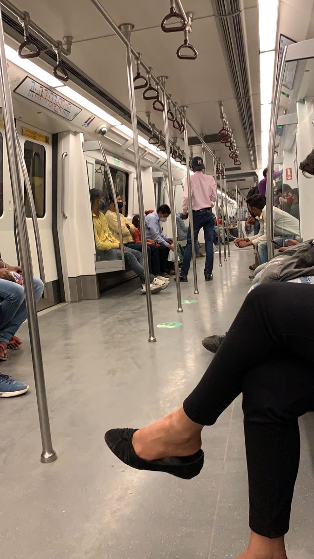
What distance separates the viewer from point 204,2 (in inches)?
127

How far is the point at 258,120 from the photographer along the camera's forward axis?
7082 mm

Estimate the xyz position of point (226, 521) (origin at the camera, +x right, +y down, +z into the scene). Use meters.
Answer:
(0.20, 0.69, 1.18)

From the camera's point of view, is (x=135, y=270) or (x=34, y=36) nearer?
(x=34, y=36)

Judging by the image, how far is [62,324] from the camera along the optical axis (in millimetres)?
4141

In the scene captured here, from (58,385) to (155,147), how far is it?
22.8ft

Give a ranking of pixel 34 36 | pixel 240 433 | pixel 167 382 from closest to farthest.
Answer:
pixel 240 433, pixel 167 382, pixel 34 36

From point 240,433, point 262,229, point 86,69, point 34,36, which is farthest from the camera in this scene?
point 262,229

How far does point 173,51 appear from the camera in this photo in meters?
4.11

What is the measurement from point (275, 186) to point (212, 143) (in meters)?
5.48

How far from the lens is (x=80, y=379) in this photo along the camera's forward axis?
248 centimetres

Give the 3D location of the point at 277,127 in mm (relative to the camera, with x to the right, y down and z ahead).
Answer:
(829, -1046, 2838)

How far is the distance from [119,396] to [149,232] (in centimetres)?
534

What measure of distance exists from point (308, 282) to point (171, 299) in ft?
11.6

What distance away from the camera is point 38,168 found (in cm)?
520

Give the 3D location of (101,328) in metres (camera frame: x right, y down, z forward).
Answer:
(-0.51, 0.45, 3.80)

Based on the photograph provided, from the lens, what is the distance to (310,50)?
227 centimetres

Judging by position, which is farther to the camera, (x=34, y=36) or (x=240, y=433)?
(x=34, y=36)

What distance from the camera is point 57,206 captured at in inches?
215

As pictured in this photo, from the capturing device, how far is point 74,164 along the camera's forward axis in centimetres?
544

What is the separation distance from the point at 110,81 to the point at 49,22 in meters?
1.44

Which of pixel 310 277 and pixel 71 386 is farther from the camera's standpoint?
pixel 71 386

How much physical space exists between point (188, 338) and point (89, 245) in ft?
9.13
